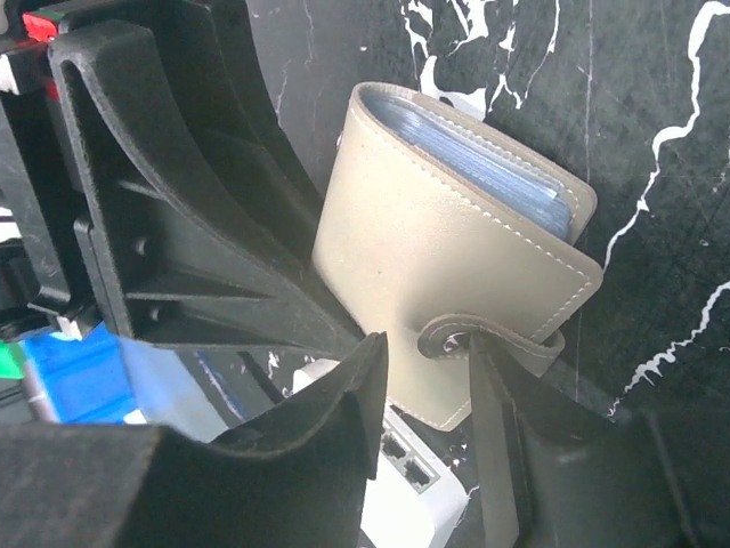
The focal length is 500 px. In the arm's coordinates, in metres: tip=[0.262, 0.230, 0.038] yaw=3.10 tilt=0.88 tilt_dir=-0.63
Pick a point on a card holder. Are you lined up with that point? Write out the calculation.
Card holder: pixel (448, 262)
Where the gripper would land if it went straight down: (430, 341)
Gap right in the picture ≈ 0.006 m
Gap up in the picture ≈ 0.027 m
Picture right, in the arm's axes = (cos(yaw), sin(yaw)) = (cos(3.10), sin(3.10)) = (-0.999, 0.042)
Picture up, in the arm's axes = (-sin(yaw), cos(yaw)) = (-0.042, -0.999)
Move = gap right × picture right + gap up × picture up = 0.006 × (-0.999, 0.042) + 0.027 × (-0.042, -0.999) = (-0.007, -0.027) m
Target = tip + move = (0.262, 0.230) + (-0.007, -0.027) = (0.255, 0.203) m
Distance to move = √((-0.007)² + (-0.027)²) = 0.028 m
Lined up (within 0.02 m)? 0.028 ≥ 0.02, so no
